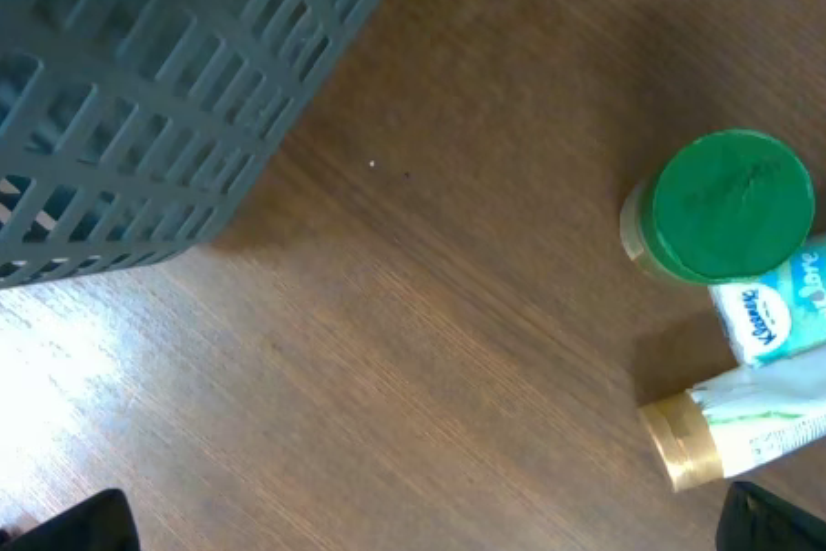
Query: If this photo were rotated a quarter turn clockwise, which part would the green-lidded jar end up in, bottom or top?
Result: Bottom
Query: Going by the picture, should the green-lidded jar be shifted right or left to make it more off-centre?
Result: Right
